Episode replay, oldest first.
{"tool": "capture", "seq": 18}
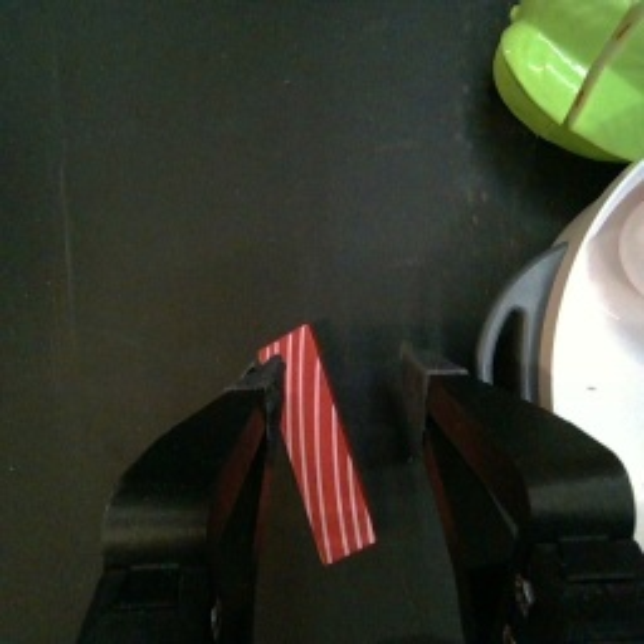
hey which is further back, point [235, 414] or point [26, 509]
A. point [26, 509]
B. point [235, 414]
A. point [26, 509]
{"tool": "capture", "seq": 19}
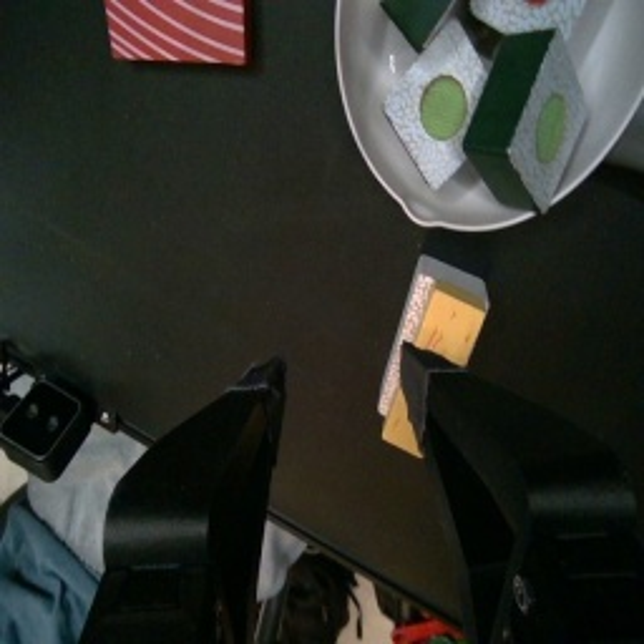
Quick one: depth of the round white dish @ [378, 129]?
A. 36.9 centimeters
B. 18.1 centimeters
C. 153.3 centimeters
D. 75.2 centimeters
B. 18.1 centimeters
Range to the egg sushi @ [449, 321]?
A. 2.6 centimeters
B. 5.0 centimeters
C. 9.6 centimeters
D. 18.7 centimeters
D. 18.7 centimeters
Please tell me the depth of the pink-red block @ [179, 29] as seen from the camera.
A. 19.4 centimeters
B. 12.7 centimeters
A. 19.4 centimeters
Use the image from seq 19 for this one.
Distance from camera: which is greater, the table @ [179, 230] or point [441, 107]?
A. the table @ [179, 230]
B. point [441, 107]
A. the table @ [179, 230]
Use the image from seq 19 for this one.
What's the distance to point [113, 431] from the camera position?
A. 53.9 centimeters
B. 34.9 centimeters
B. 34.9 centimeters
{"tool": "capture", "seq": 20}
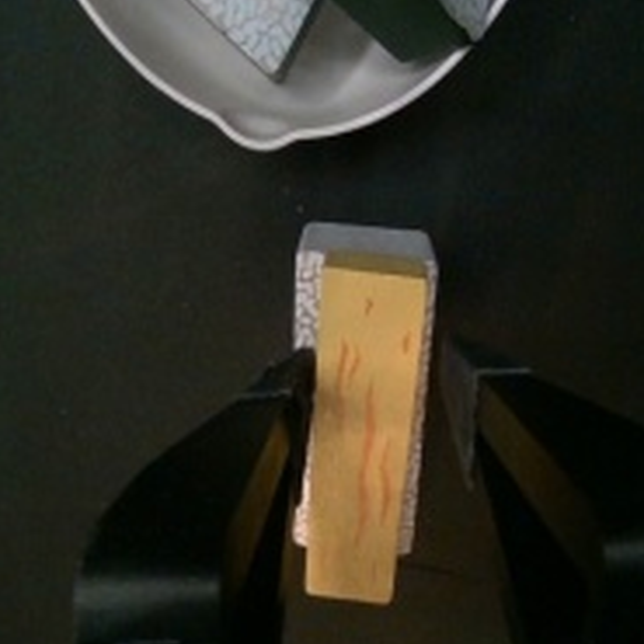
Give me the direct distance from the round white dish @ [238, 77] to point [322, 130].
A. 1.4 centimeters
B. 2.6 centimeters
B. 2.6 centimeters
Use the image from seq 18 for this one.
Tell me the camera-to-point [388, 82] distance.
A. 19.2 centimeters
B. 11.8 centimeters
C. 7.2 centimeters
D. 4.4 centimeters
A. 19.2 centimeters
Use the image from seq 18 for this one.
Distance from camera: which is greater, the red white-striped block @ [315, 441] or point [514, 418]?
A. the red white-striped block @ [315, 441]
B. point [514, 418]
A. the red white-striped block @ [315, 441]
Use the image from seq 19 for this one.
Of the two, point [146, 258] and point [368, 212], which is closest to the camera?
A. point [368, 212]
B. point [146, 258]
A. point [368, 212]
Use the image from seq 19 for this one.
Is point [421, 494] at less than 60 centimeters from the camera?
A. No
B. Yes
B. Yes
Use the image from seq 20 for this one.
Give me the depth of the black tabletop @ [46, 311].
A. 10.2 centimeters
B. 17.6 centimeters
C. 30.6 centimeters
B. 17.6 centimeters
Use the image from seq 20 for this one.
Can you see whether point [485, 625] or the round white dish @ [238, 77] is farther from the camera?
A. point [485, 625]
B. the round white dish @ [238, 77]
A. point [485, 625]
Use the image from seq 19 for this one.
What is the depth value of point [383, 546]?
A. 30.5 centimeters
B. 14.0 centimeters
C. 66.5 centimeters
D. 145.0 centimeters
A. 30.5 centimeters
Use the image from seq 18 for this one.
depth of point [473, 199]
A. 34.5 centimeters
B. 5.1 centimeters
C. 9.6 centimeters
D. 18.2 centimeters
D. 18.2 centimeters
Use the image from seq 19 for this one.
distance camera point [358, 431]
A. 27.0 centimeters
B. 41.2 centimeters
A. 27.0 centimeters
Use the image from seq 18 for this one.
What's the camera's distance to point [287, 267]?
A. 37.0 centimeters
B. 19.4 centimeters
B. 19.4 centimeters
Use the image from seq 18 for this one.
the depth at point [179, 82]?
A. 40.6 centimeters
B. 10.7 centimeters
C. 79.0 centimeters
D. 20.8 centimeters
D. 20.8 centimeters
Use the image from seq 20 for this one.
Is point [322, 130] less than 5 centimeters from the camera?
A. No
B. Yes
A. No
